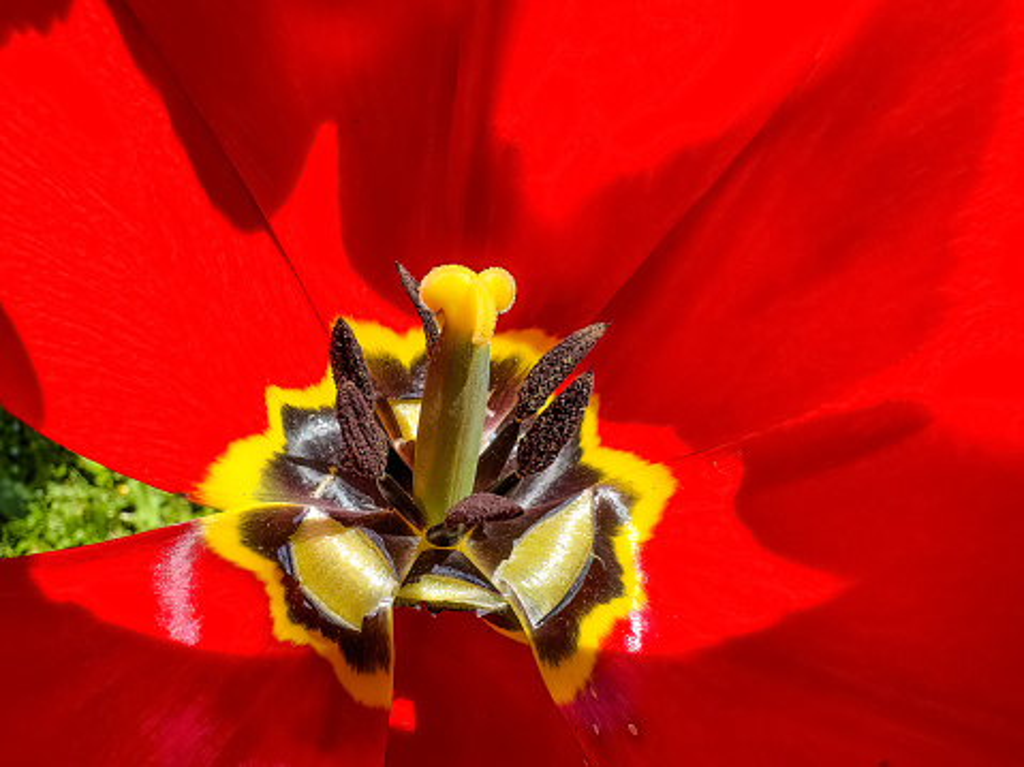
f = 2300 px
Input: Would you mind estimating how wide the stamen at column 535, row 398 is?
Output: 0.003 metres
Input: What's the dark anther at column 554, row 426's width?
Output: 0.004 metres
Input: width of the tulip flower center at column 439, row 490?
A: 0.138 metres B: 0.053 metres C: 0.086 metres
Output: B
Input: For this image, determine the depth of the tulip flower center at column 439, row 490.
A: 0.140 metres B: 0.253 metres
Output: B
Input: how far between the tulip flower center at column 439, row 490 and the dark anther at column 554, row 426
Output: 0.016 metres
